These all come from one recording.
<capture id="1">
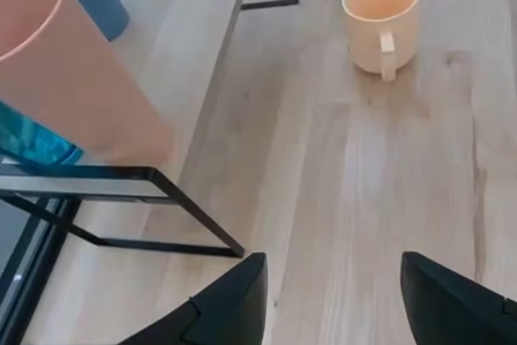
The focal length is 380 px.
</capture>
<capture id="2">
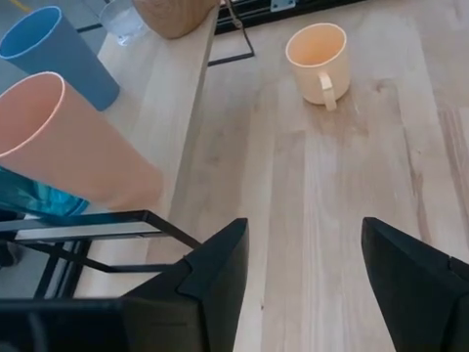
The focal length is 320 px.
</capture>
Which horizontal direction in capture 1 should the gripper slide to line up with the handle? Right.
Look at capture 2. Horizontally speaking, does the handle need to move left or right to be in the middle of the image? Left.
